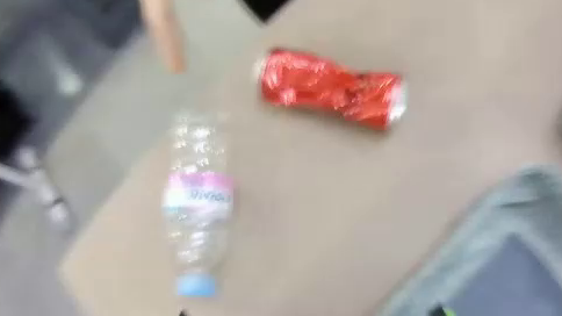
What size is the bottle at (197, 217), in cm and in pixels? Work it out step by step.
Physical size ~ 15.9 cm
Opposite edges: (197, 114), (197, 295)
Size in the image = 295 - 114 = 181 px
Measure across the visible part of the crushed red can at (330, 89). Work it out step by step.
Physical size ~ 4.2 cm
Opposite edges: (325, 112), (336, 64)
Size in the image = sqrt((336 - 325)**2 + (112 - 64)**2) = 49 px
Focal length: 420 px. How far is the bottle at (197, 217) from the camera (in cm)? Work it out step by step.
Depth = focal length * physical size / size in the image = 420 * 15.9 / 181 = 36.9 cm
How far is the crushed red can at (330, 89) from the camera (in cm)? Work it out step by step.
Depth = focal length * physical size / size in the image = 420 * 4.2 / 49 = 36.0 cm
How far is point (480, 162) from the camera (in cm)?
33.4
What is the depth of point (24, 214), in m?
1.594
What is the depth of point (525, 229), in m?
0.304
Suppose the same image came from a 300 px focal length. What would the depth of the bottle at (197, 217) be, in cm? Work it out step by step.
Depth = focal length * physical size / size in the image = 300 * 15.9 / 181 = 26.4 cm
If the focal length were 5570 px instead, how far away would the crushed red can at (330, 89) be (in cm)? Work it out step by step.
Depth = focal length * physical size / size in the image = 5570 * 4.2 / 49 = 477.4 cm
